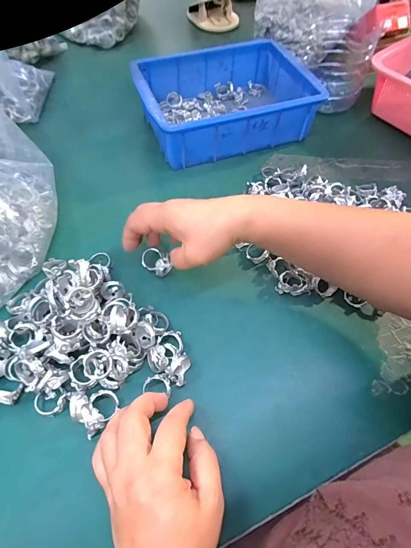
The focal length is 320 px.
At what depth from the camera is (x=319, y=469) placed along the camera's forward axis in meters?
0.264

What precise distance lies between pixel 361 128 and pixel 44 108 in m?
0.519

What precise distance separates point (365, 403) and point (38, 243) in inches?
14.67

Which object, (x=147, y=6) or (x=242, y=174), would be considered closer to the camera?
(x=242, y=174)

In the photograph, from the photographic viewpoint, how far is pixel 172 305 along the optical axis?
343 millimetres

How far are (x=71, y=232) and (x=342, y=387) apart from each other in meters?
0.348

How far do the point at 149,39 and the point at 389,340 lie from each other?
705mm

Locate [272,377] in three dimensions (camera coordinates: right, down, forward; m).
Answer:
(0.064, 0.099, 0.305)

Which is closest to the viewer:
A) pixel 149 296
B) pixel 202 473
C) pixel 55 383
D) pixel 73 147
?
pixel 202 473

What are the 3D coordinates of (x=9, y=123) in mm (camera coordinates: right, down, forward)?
(-256, -196, 414)

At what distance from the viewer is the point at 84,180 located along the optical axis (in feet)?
1.458

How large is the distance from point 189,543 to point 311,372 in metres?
0.175

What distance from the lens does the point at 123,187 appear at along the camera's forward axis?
0.440m

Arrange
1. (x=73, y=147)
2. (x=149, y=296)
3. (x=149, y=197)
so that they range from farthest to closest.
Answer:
(x=73, y=147) → (x=149, y=197) → (x=149, y=296)

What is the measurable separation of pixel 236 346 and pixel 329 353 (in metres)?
0.095

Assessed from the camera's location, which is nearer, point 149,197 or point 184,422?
point 184,422

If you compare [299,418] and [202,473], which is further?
[299,418]

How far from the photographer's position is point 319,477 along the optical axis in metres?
0.262

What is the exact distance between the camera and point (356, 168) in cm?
46.1

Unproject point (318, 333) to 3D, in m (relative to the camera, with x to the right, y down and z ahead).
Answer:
(0.118, 0.062, 0.332)

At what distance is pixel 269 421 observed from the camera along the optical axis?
28.1 cm

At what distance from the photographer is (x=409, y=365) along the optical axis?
315 millimetres

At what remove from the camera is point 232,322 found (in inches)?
13.18
